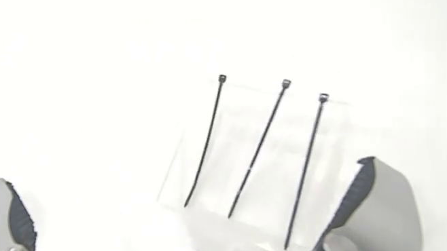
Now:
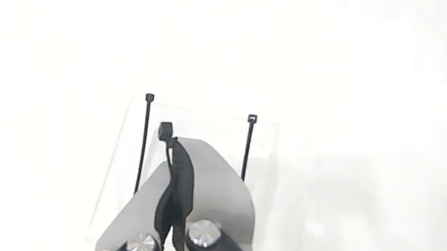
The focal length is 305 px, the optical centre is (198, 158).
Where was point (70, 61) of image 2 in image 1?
[148, 45]
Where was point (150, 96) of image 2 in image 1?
[222, 77]
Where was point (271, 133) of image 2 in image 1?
[341, 116]
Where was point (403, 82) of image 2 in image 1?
out of view
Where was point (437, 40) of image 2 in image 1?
out of view
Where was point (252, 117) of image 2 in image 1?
[323, 95]
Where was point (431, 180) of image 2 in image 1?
out of view
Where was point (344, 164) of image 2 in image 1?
[418, 144]
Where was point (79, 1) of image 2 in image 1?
out of view
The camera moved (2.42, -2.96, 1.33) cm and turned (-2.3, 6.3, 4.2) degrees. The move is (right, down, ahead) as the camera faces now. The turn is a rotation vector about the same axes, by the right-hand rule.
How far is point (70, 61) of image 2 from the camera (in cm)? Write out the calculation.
Match in image 1: (148, 45)
Lens distortion: small
With the camera's turn undone = (148, 45) rotated by (2.3, -6.3, -4.2) degrees = (103, 33)
Shift in x = 103 - 70 = 33 px
Pixels from centre = 103 - 198 = -95 px
Depth = (focal length × move right - pixels from centre × move ahead) / shift = (305 × 2.42 - (-95) × 1.33) / 33 = (738.1 - (-126.35)) / 33 = 864.45 / 33 = 26.2 cm
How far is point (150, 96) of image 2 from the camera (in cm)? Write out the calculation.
Match in image 1: (222, 77)
Lens distortion: small
With the camera's turn undone = (222, 77) rotated by (2.3, -6.3, -4.2) degrees = (182, 64)
Shift in x = 182 - 150 = 32 px
Pixels from centre = 182 - 198 = -16 px
Depth = (focal length × move right - pixels from centre × move ahead) / shift = (305 × 2.42 - (-16) × 1.33) / 32 = (738.1 - (-21.28)) / 32 = 759.38 / 32 = 23.7 cm
